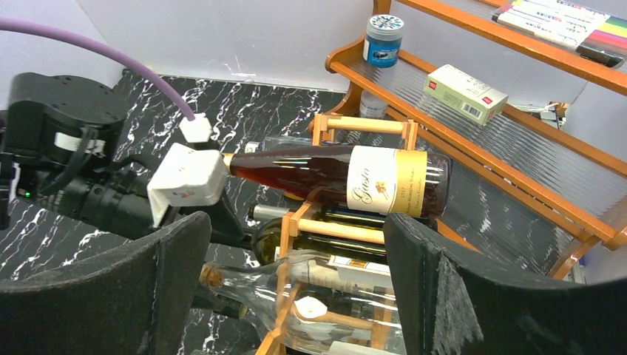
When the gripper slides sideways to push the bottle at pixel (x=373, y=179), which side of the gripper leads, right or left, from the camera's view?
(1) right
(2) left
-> 1
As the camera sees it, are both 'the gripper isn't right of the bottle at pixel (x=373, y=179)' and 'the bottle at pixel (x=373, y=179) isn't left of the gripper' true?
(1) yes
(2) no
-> 1
